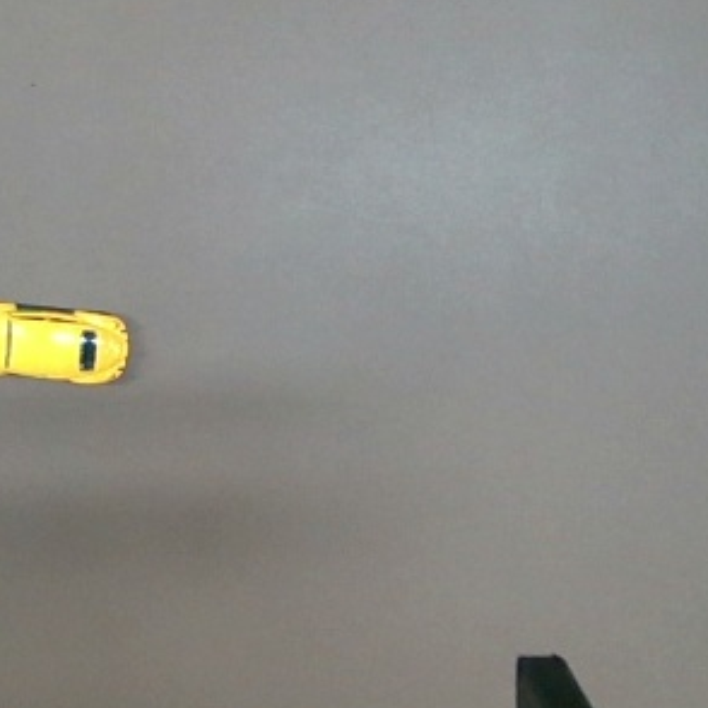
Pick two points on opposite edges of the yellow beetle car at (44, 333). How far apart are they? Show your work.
True span ≈ 4.5 cm
Edge pixels: (41, 378), (47, 306)
Span in pixels = √((47 - 41)² + (378 - 306)²) = 72 px
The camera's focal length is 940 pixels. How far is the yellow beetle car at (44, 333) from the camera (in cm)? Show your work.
Distance from the camera = focal length × true span / span in pixels = 940 × 4.5 / 72 = 58.8 cm
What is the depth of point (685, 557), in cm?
61.8
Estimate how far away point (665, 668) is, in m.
0.624
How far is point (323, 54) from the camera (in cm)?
59.4
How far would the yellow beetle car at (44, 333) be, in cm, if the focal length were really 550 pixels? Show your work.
Distance from the camera = focal length × true span / span in pixels = 550 × 4.5 / 72 = 34.4 cm
